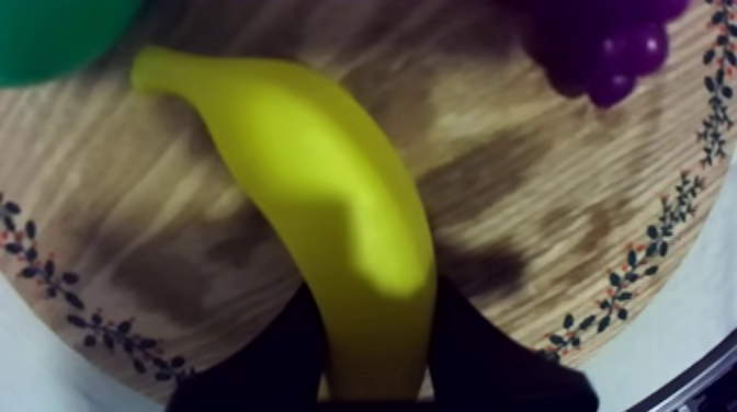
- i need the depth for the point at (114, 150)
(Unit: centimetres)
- 12.2 cm.
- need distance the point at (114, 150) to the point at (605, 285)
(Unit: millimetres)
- 197 mm.
